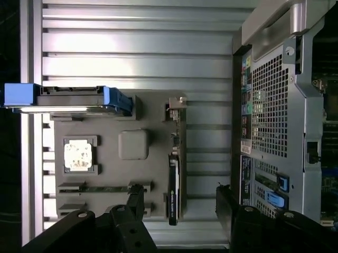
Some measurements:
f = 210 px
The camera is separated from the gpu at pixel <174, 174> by 27cm.
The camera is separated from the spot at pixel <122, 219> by 9cm.
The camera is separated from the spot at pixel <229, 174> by 35cm.
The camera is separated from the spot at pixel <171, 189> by 27cm.
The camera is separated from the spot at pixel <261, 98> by 27cm.
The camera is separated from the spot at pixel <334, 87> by 33cm.
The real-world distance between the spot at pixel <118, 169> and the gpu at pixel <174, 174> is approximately 12cm.
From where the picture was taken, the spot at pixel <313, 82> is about 33cm away.
